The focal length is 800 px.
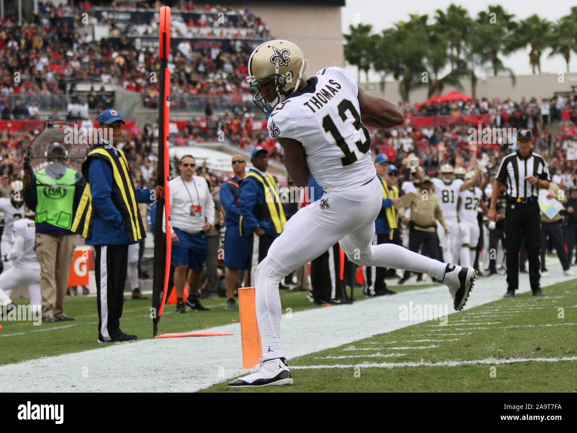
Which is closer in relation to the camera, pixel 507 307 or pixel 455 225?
pixel 507 307

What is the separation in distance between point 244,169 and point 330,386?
7.38 meters

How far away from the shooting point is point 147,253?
1647cm

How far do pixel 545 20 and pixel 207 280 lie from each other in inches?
2244

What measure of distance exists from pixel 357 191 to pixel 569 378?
1558 mm

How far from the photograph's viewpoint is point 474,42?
60.0 metres

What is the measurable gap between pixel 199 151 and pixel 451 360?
26.7 metres

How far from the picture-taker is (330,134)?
15.1 feet

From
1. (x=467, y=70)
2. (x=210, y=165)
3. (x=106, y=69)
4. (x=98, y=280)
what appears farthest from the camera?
(x=467, y=70)

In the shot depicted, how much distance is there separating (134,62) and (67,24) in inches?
201

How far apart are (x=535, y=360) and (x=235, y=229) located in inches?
268

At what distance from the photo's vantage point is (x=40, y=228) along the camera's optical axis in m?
9.69

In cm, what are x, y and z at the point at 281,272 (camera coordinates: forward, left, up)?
(469, 4, -33)

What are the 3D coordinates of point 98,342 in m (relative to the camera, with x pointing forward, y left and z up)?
(7.11, 1.69, -1.12)

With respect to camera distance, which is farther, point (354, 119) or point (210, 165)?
point (210, 165)

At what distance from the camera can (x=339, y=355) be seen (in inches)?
220

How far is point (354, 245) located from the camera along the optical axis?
17.0ft

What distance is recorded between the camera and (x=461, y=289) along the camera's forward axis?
5377 millimetres

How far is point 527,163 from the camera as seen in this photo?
978 cm

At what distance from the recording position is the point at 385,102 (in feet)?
16.6

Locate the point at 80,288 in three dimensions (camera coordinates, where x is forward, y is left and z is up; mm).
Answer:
(14771, 3832, -1322)
